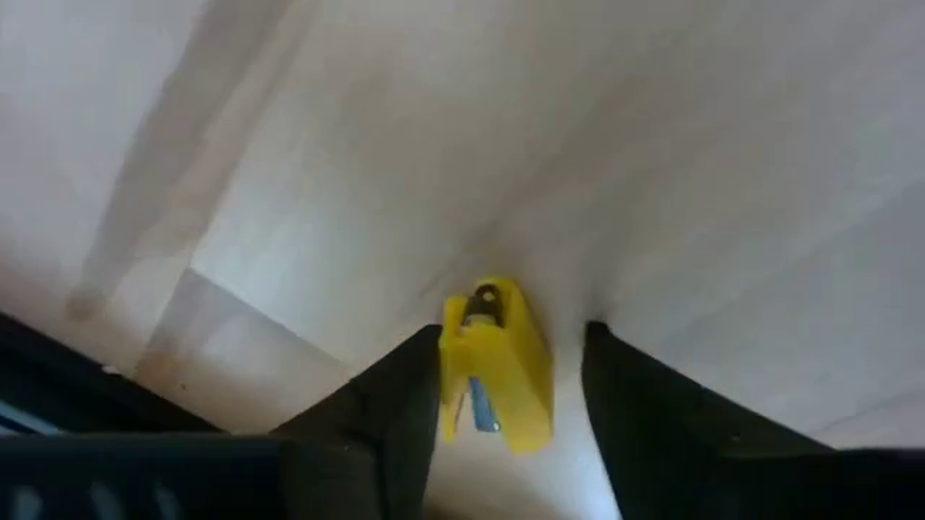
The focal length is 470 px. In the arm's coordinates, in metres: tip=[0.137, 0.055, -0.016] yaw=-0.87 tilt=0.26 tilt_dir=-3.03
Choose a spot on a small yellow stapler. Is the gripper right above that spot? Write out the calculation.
Small yellow stapler: at (495, 363)
Going straight down, the gripper lands at: (510, 346)
Offset right in the picture ≈ -0.002 m
Offset up in the picture ≈ 0.010 m (measured parallel to the ground, though from here the point appears below the landing spot)
Picture right, in the arm's axes = (cos(yaw), sin(yaw)) = (cos(-0.87), sin(-0.87)) = (0.645, -0.764)
Picture up, in the arm's axes = (-sin(yaw), cos(yaw)) = (0.764, 0.645)
Move = offset right * picture right + offset up * picture up = -0.002 * (0.645, -0.764) + 0.010 * (0.764, 0.645) = (0.006, 0.008) m
Goal = tip + move = (0.137, 0.055) + (0.006, 0.008) = (0.143, 0.063) m
Distance to move = sqrt(0.006^2 + 0.008^2) = 0.010 m
Lined up (within 0.02 m)? 0.010 < 0.02, so yes
